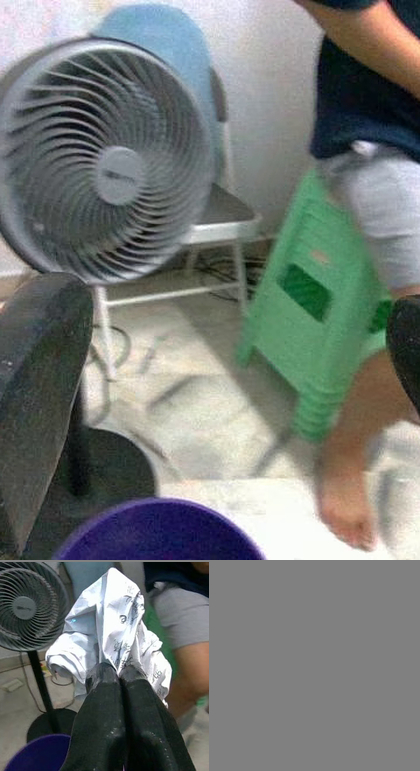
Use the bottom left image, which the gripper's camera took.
From where this photo was taken, how far away is the crumpled printed paper located at (109, 627)?
A. 10.5 cm B. 5.8 cm
=> A
From where this photo was taken, how far away is the point at (106, 600)?
A. 10.7 cm B. 5.6 cm
=> A
From where this photo was taken, how far away is the point at (48, 569)?
A. 107.5 cm B. 51.2 cm
=> B
From where this photo was taken, how far away is the point at (99, 602)?
A. 2.2 cm B. 6.5 cm C. 3.8 cm D. 11.2 cm
=> D
From where this photo was taken, how far away is the point at (114, 654)?
A. 4.2 cm B. 2.7 cm C. 10.3 cm D. 6.6 cm
=> C
From where this photo was taken, how far away is the point at (25, 718)?
A. 103.0 cm B. 49.8 cm C. 213.2 cm
=> A
Range to the point at (130, 667)?
A. 16.9 cm B. 9.5 cm
=> B
What is the distance between the point at (48, 569) and the crumpled printed paper located at (109, 627), measured point to point?
A. 49.3 cm B. 27.4 cm
=> A
